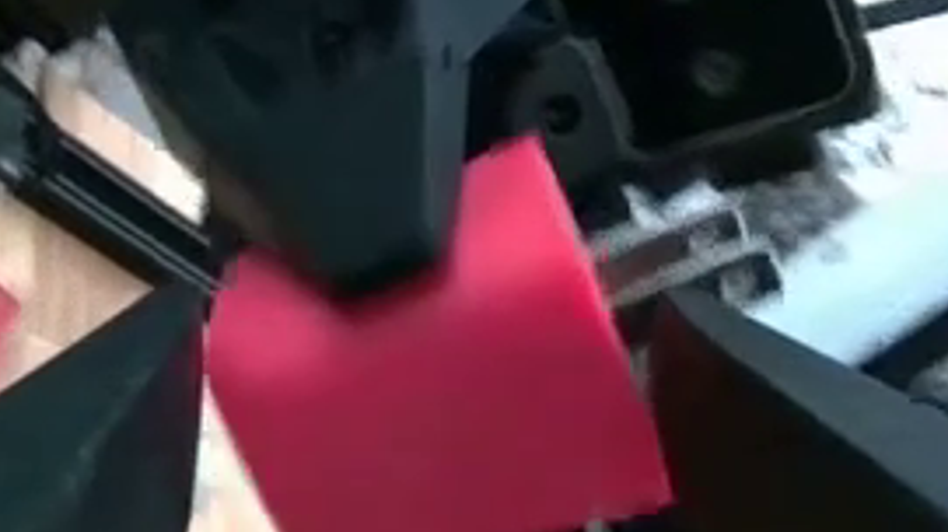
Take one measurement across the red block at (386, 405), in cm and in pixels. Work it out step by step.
Real size ≈ 3.6 cm
Endpoints: (247, 461), (611, 316)
Size in the image = √((611 - 247)² + (461 - 316)²) = 392 px
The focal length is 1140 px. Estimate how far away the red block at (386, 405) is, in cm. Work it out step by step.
Depth = focal length · real size / size in the image = 1140 · 3.6 / 392 = 10.5 cm
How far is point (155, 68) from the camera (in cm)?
14.6
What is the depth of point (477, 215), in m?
0.11
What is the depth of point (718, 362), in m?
0.09
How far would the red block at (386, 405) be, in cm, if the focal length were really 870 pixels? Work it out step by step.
Depth = focal length · real size / size in the image = 870 · 3.6 / 392 = 8.0 cm
